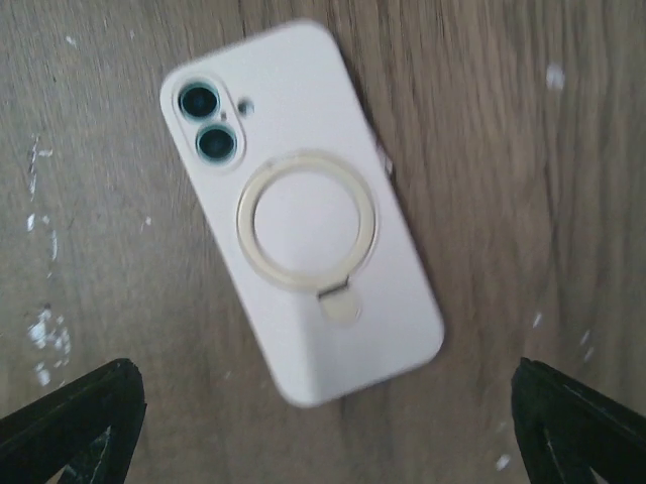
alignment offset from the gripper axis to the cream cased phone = Left: 10 mm and up: 12 mm
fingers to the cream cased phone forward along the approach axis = 78 mm
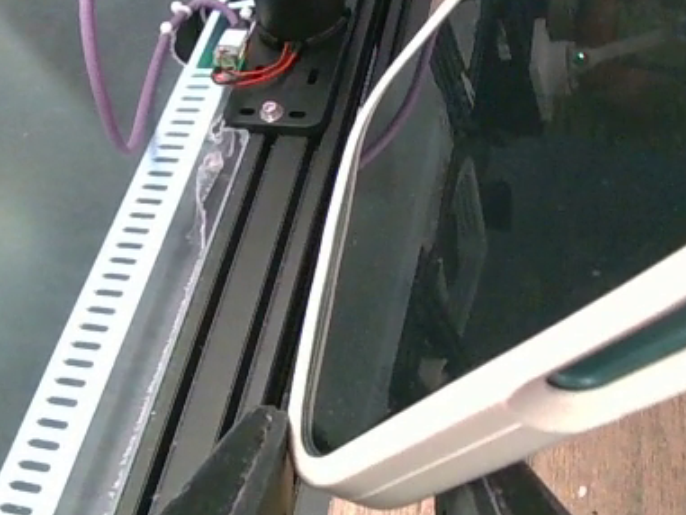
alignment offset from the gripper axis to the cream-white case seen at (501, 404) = Right: 11 mm and up: 32 mm
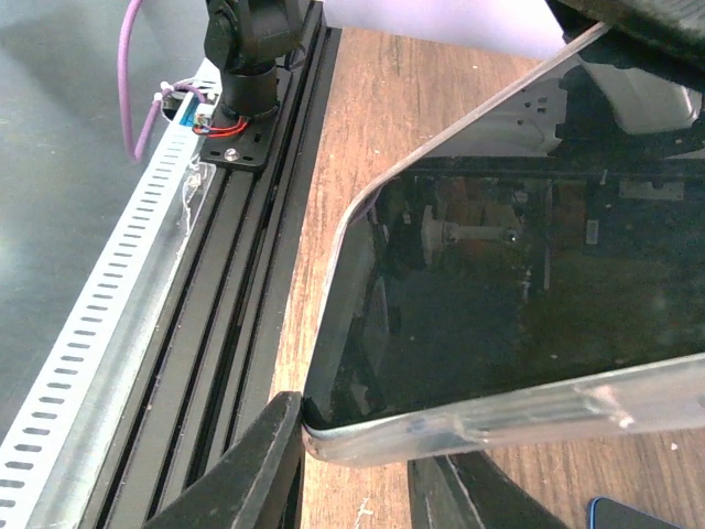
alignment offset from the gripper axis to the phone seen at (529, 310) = Right: 23 mm and up: 41 mm
